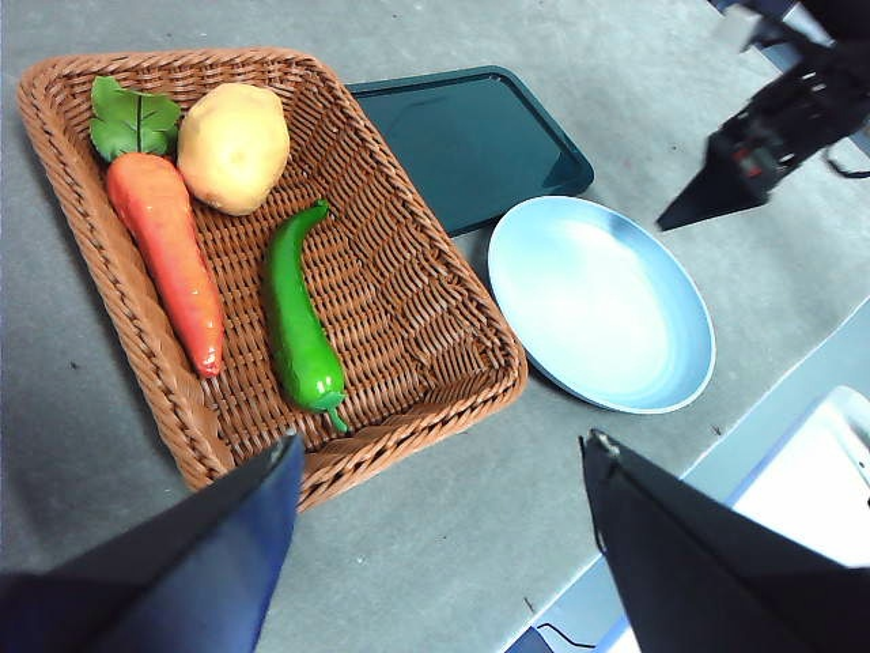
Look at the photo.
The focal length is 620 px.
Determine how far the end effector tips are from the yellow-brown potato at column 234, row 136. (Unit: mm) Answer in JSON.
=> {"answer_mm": 294}
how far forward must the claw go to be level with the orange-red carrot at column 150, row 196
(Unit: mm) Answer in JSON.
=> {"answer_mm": 233}
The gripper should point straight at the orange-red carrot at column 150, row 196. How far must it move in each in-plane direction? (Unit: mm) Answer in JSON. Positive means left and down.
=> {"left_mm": 160, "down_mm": -20}
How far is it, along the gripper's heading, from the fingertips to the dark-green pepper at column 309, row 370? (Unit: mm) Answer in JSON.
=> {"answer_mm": 186}
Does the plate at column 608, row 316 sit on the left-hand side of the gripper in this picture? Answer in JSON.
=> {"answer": false}
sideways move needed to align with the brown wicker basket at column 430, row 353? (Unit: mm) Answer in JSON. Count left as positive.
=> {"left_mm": 10}
